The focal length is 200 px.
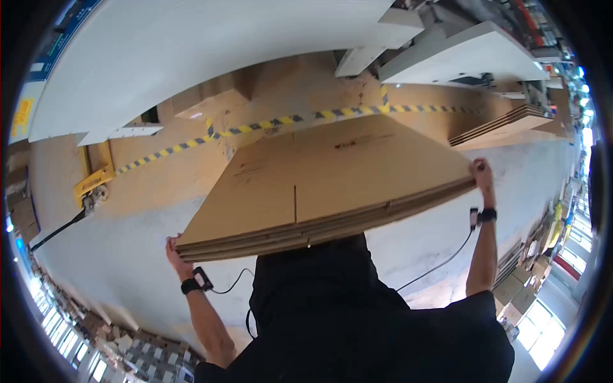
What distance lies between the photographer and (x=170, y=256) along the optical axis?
0.459 metres

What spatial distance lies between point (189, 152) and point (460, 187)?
148.2 centimetres

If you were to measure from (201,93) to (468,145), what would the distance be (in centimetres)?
161.5

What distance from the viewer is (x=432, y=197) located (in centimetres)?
43.6

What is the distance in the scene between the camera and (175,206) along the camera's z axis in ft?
4.195

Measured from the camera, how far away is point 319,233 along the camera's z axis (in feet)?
1.490

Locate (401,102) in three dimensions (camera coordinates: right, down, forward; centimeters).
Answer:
(75.0, -67.7, 128.9)

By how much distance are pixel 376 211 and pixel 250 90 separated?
43.07 inches

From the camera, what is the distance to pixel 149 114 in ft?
3.089

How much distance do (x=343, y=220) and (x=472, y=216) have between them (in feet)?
1.267

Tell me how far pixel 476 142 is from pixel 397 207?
3.793 feet

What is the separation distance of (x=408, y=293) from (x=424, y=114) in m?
1.743

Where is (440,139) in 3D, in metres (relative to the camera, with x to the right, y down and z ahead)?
(0.882, -0.322, 1.023)

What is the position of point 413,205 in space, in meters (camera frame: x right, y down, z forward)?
(0.275, 0.043, 0.442)

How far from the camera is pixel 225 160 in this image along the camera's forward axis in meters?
1.232

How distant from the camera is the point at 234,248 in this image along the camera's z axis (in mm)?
457

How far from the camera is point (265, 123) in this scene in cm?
118.9

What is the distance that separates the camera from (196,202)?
4.212 feet
